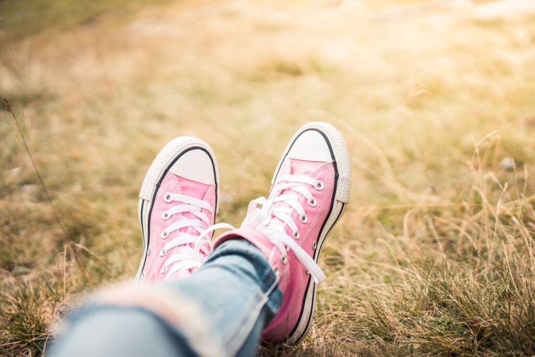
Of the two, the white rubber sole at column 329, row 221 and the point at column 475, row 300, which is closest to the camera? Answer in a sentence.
Between the white rubber sole at column 329, row 221 and the point at column 475, row 300, the lens is nearest to the point at column 475, row 300.

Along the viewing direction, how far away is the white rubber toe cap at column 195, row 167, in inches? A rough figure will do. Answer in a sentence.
In camera coordinates, the white rubber toe cap at column 195, row 167 has a depth of 24 in.

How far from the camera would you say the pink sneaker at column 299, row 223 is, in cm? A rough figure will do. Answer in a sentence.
The estimated depth of the pink sneaker at column 299, row 223 from the camera is 50 cm.

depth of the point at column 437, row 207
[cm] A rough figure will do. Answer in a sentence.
From the lens, the point at column 437, row 207 is about 62 cm away.

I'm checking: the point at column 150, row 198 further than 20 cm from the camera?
yes

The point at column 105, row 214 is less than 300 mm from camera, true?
no

